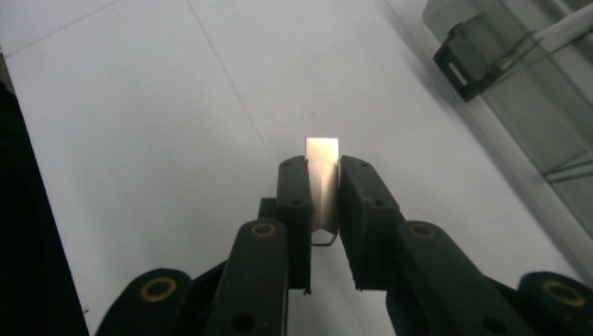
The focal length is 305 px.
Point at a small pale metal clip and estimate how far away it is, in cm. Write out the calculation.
Location: (322, 180)
Edges: (322, 137), (322, 245)
Apparent size = 245 - 137 = 108 px
True size ≈ 3.4 cm
Depth = focal length · true size / apparent size = 305 · 3.4 / 108 = 9.6 cm
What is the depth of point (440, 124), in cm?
14.3
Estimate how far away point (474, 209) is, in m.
0.133
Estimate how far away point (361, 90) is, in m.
0.150
